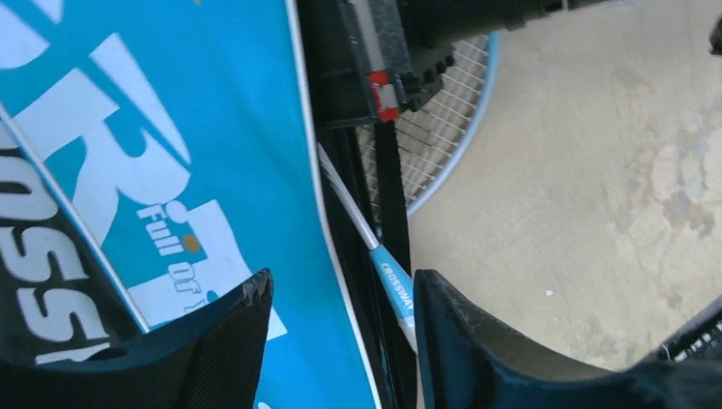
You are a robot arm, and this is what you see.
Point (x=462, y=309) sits 4.2in from the camera.
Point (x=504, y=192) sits 12.0in from the camera.
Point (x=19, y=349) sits 11.0in from the camera.
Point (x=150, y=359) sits 2.8in from the camera.
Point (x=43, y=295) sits 10.9in from the camera.
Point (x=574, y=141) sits 12.0in from the camera.
